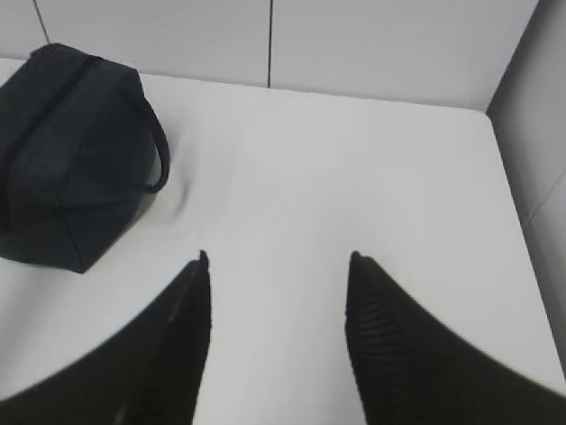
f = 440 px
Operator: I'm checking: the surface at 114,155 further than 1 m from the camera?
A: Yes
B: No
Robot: B
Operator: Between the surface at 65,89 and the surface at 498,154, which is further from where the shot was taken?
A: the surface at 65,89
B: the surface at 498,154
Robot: B
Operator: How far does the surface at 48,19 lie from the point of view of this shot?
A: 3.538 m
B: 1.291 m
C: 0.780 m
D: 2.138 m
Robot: C
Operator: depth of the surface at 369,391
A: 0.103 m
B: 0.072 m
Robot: A
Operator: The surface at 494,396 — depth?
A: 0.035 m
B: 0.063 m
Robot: B
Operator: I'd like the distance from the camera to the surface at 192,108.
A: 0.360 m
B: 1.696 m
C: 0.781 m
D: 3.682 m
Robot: C
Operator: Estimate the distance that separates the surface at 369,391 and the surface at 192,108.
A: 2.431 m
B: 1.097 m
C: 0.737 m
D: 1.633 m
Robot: C
